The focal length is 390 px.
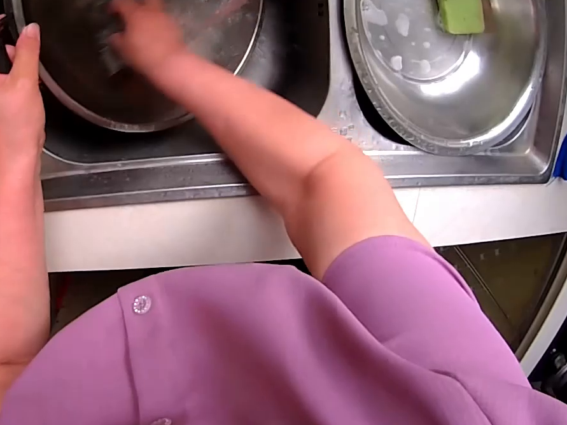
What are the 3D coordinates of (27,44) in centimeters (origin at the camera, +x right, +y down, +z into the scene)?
(-19.1, -14.1, 24.0)

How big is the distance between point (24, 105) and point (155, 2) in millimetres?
233

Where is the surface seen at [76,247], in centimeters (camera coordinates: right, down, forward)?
(-23.8, 4.1, 40.7)

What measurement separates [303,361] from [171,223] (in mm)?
280

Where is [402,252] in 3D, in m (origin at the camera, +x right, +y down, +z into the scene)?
(0.074, 0.023, 0.231)

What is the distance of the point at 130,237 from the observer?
41.2 cm

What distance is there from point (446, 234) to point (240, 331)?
0.402 meters

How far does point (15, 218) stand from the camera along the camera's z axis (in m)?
0.258

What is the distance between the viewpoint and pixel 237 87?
0.351 meters

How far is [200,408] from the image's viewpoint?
206mm

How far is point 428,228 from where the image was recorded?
0.496 metres

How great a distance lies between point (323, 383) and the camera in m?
0.168

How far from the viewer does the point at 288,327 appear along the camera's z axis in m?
0.196

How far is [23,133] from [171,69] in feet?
0.573

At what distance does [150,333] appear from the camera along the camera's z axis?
0.799ft

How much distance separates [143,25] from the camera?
14.90 inches
